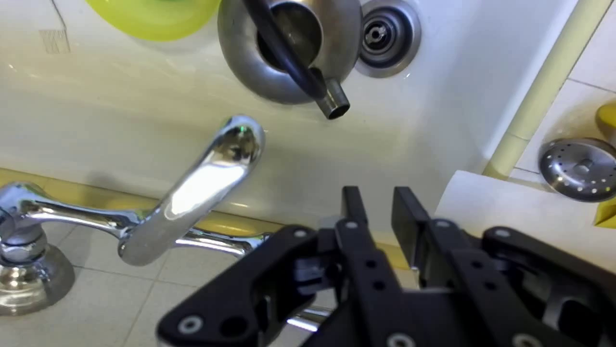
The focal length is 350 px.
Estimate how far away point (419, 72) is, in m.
0.543
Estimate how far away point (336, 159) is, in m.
0.580
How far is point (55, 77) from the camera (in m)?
0.521
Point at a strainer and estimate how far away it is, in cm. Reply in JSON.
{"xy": [579, 168], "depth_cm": 39.2}
